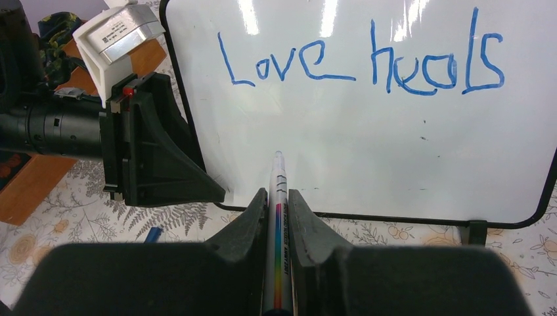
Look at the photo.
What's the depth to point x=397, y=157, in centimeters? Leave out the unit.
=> 22.4
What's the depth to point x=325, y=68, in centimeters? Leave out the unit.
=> 20.9
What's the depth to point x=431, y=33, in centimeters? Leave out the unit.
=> 18.3
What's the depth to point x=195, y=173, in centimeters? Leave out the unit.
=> 25.6
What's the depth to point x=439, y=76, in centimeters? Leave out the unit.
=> 19.4
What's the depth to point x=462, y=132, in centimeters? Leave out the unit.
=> 20.8
